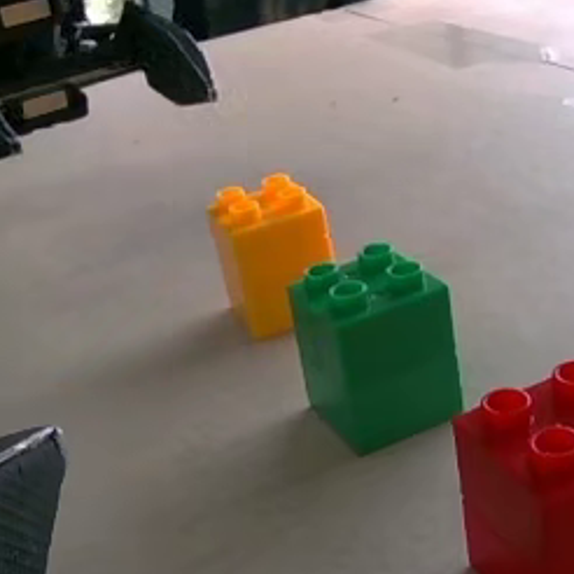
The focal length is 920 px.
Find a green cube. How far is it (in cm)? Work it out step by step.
Position in the image: (376, 339)
Edges: (359, 253), (398, 438)
Span in the image = √((398 - 359)² + (438 - 253)²) = 189 px
Physical span ≈ 4.8 cm
Distance = focal length · physical span / span in the image = 920 · 4.8 / 189 = 23.4 cm
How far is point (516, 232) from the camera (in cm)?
32.1
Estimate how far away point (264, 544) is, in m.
0.206
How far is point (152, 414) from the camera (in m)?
0.265
